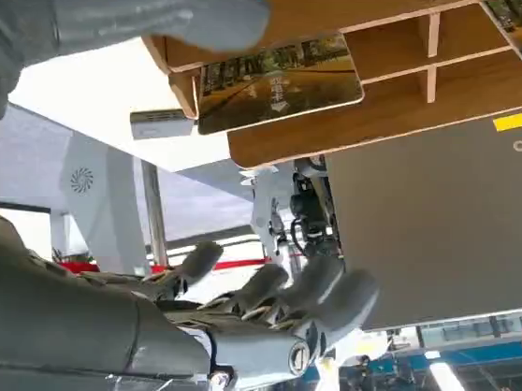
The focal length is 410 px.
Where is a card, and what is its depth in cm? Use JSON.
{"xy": [288, 81], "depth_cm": 14.3}
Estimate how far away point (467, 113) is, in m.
0.182
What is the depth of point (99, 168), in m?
1.431
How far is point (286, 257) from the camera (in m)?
2.136
